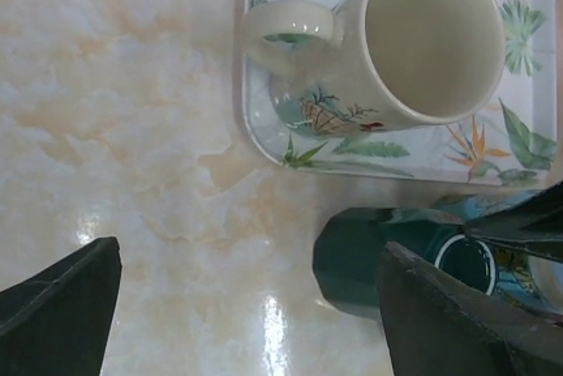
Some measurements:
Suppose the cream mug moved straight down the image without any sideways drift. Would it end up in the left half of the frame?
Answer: no
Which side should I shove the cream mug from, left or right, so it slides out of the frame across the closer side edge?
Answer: left
